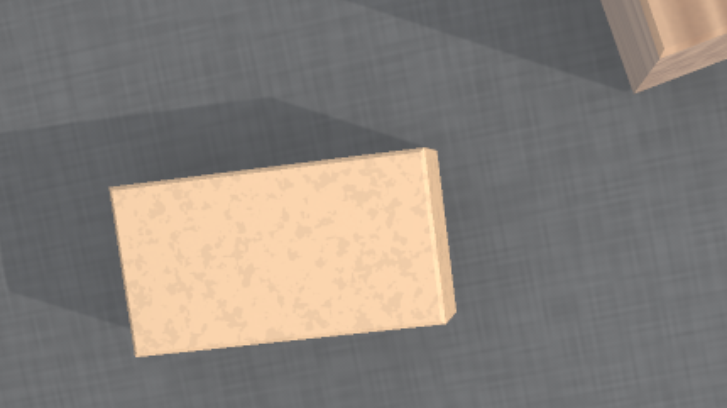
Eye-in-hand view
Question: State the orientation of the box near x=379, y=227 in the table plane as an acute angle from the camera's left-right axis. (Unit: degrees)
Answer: 7°

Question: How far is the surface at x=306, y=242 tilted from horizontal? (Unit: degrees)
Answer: 0°

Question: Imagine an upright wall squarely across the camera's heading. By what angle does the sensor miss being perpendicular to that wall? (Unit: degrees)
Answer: 11°

